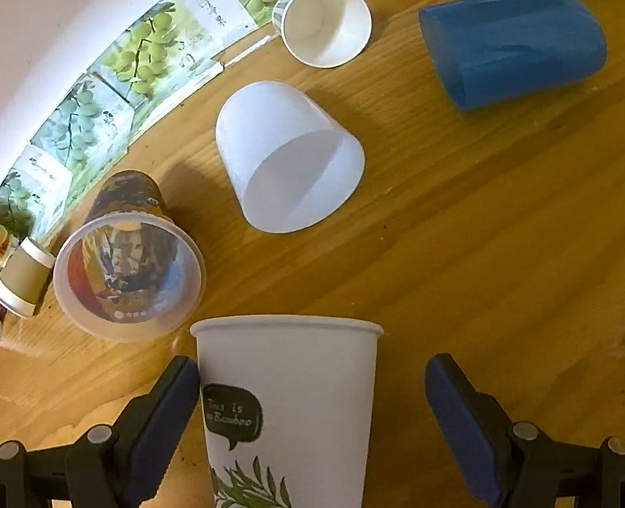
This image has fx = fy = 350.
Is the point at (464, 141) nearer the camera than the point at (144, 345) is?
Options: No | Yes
Yes

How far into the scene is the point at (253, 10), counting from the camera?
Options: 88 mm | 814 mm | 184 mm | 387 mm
387 mm

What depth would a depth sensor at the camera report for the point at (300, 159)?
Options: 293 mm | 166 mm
166 mm

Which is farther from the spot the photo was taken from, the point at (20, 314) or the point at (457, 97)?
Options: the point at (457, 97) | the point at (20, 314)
the point at (20, 314)

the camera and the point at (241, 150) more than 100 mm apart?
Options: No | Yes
Yes

